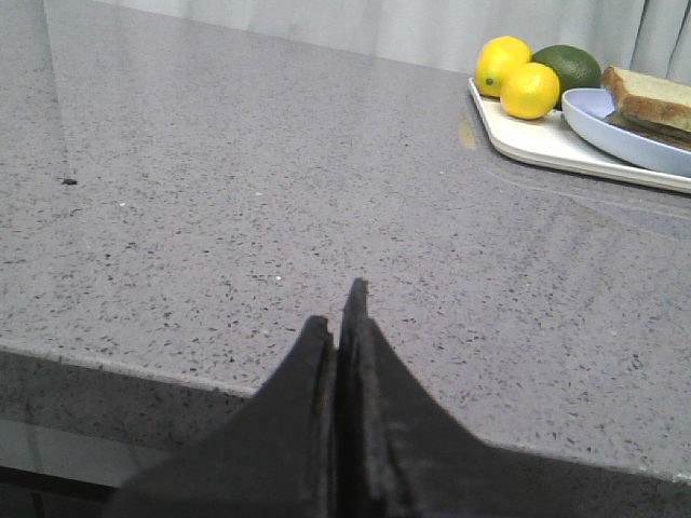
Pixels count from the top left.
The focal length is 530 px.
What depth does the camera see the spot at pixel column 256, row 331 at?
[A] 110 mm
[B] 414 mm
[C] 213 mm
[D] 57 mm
[C] 213 mm
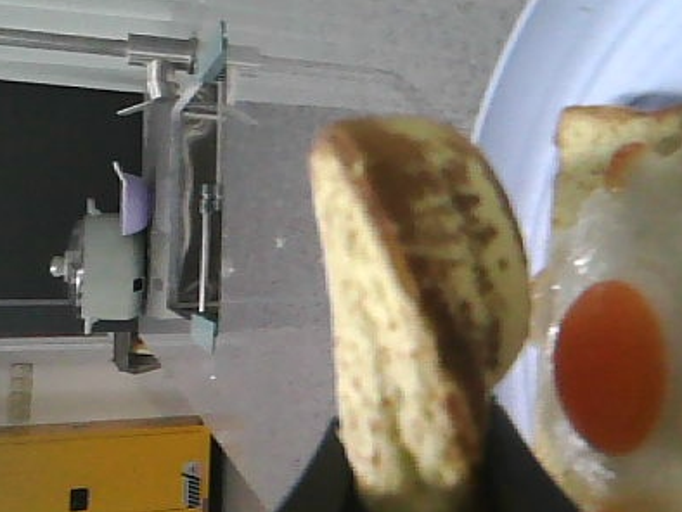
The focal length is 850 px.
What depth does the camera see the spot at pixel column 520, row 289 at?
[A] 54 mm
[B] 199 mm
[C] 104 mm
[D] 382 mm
[C] 104 mm
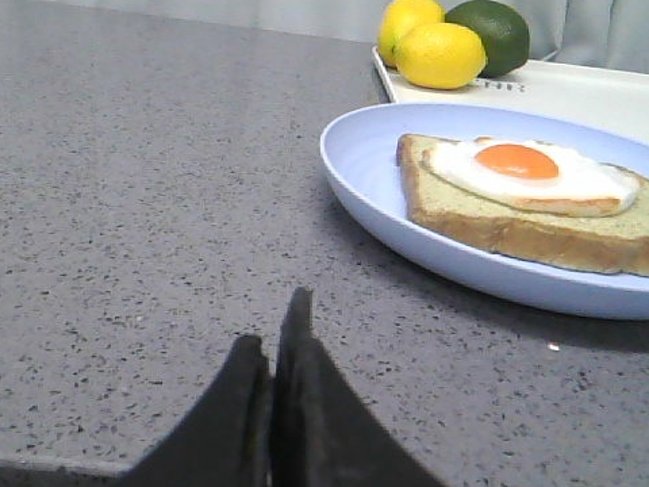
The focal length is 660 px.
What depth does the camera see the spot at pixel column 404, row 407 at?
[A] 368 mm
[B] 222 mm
[B] 222 mm
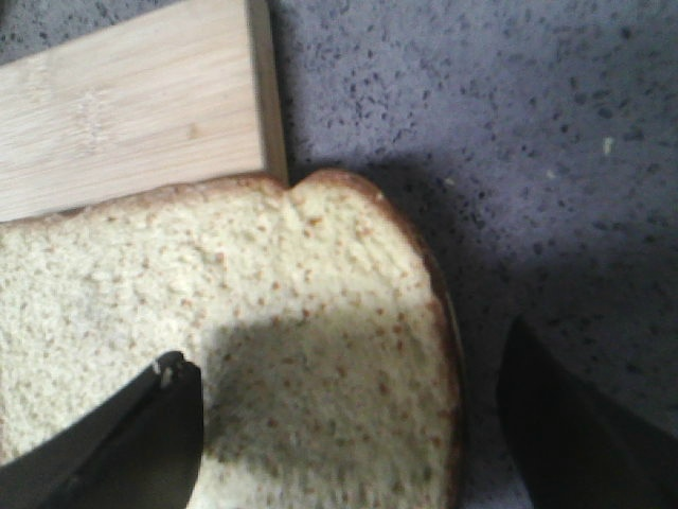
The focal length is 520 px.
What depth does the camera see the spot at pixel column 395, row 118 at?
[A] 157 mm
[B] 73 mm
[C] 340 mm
[A] 157 mm
